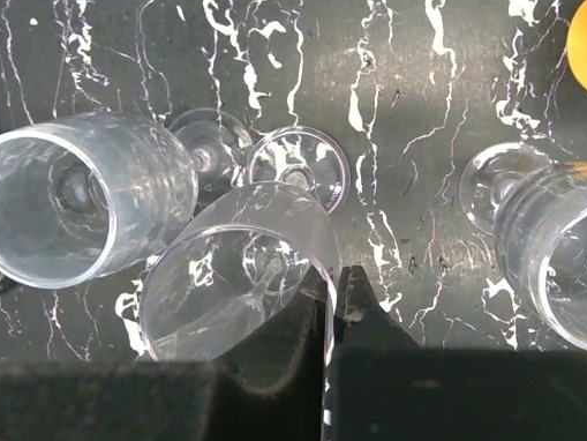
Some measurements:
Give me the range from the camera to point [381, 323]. Looking through the camera, point [381, 323] is about 3.7 in away.
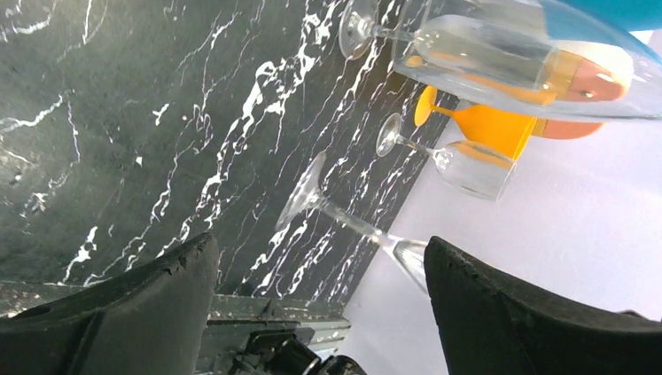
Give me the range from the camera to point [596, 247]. Looking through the camera, point [596, 247] is about 27.8 in away.
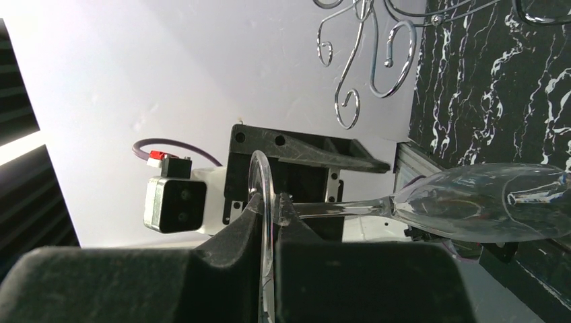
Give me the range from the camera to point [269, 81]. Looking through the camera, point [269, 81] is about 28.7 in away.
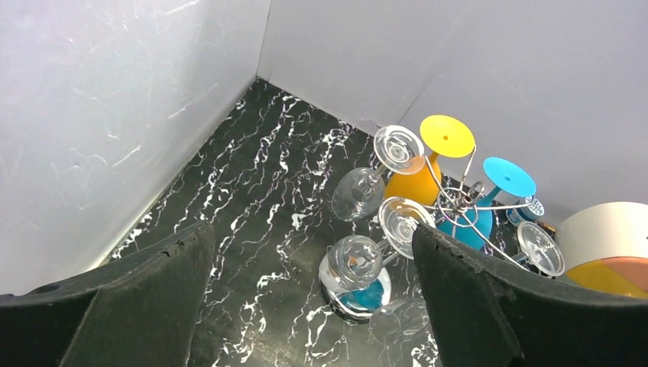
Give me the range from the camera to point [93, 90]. Looking through the camera, point [93, 90] is about 14.5 in away.
